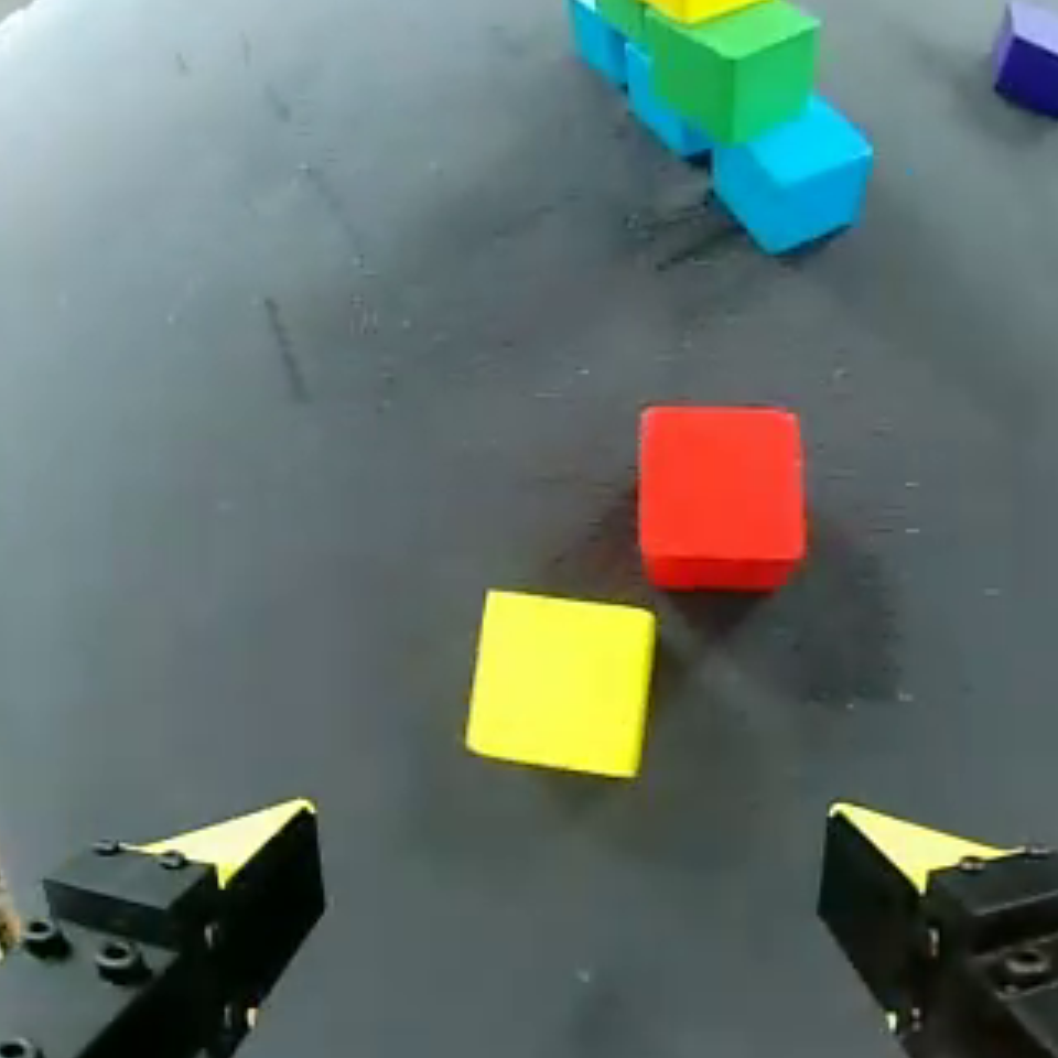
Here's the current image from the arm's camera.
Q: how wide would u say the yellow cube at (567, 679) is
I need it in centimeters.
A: 3.4 centimetres.
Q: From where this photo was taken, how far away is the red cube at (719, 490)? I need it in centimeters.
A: 13.2 centimetres.
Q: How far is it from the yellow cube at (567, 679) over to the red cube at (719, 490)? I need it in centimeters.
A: 4.6 centimetres.
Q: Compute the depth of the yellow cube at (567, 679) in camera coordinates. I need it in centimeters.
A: 12.9 centimetres.
